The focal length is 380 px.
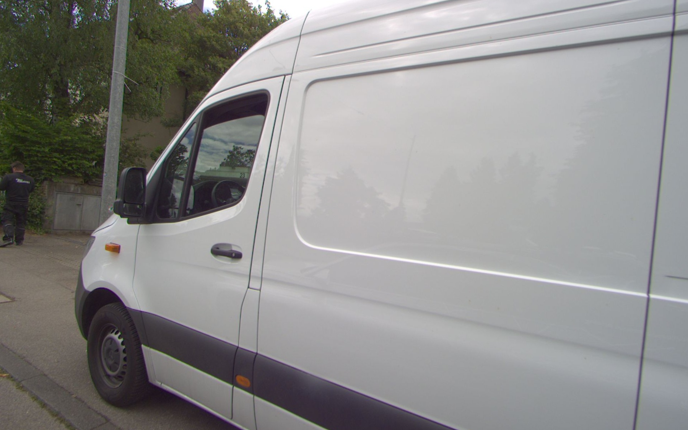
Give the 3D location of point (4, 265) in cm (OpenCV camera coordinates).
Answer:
(-579, 83, 641)

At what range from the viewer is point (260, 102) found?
2.22 m

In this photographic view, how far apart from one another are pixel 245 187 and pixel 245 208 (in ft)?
0.48

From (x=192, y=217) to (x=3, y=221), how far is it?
27.9 ft

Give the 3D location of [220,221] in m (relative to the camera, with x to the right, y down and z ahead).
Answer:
(-0.69, 0.03, 2.10)

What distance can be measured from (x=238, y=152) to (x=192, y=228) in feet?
1.80

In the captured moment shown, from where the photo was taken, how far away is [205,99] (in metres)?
2.31

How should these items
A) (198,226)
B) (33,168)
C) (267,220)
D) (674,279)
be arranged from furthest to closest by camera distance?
(33,168) → (198,226) → (267,220) → (674,279)

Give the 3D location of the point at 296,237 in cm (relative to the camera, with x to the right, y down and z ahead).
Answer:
(-21, 10, 166)

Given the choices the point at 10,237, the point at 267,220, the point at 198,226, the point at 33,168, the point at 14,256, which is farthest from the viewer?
the point at 33,168

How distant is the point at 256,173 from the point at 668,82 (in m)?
1.63

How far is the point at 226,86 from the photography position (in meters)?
2.23

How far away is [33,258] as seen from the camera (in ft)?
23.8

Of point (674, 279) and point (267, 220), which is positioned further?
point (267, 220)

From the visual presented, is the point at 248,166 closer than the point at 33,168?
Yes

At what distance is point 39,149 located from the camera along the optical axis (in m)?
10.3

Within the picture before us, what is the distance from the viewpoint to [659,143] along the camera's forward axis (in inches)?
39.9

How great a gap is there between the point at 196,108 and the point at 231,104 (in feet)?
0.94

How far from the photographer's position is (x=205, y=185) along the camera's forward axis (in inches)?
91.7

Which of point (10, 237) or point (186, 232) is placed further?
point (10, 237)

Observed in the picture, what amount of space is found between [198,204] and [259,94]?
2.26 feet

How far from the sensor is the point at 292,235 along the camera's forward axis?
1835 millimetres

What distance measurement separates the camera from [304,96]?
1.92 meters
